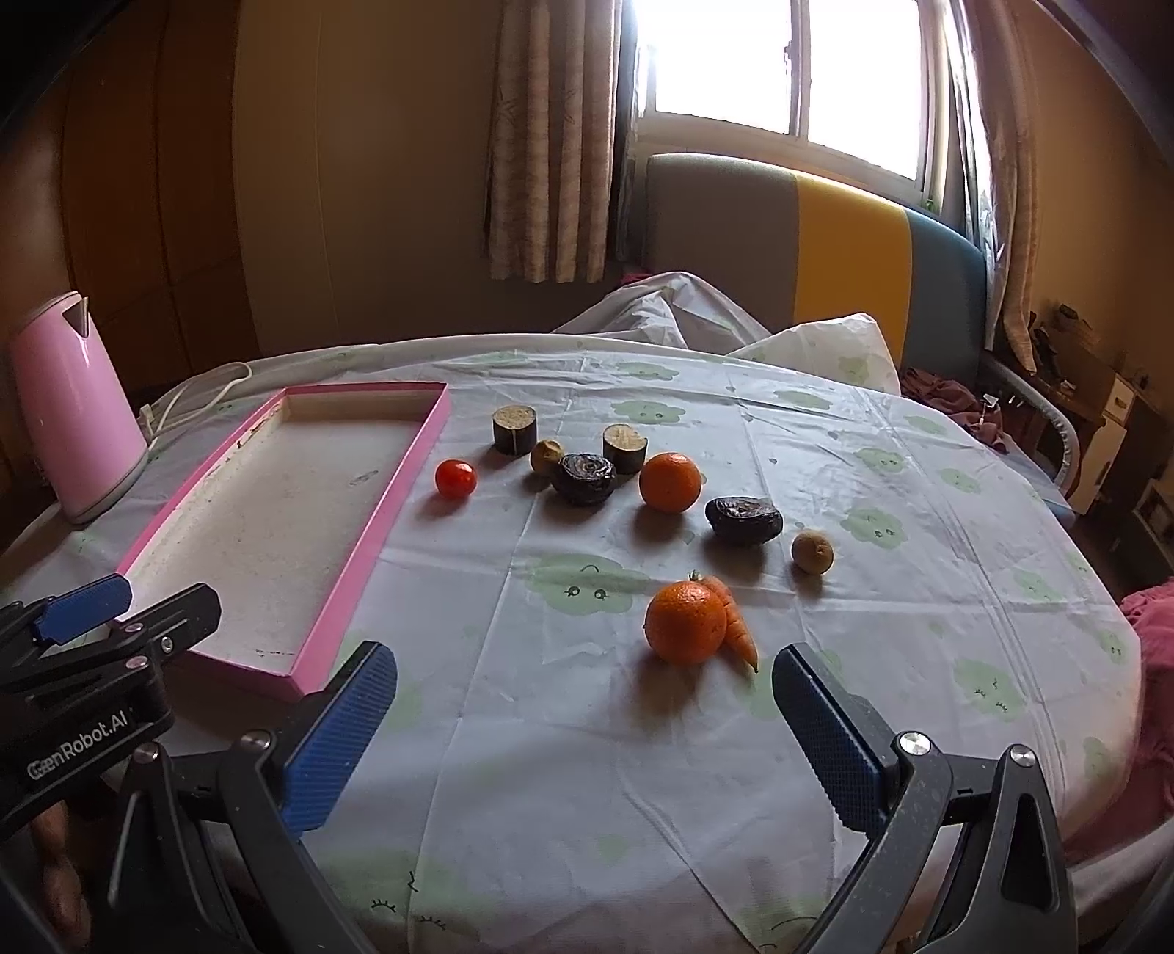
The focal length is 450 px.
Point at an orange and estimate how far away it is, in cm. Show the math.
Pixel: (687, 614)
Endpoints: (680, 664), (691, 581)
Size in pixels = √((691 - 680)² + (664 - 581)²) = 84 px
Physical size ≈ 3.9 cm
Distance = focal length × physical size / size in pixels = 450 × 3.9 / 84 = 20.9 cm
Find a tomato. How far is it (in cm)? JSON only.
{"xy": [454, 475], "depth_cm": 29.4}
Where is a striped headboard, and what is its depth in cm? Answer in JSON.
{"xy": [797, 246], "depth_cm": 89.7}
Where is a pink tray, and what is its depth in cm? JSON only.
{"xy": [283, 521], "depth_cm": 27.0}
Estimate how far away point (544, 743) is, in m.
0.174
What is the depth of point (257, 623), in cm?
20.3
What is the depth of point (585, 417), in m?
0.399
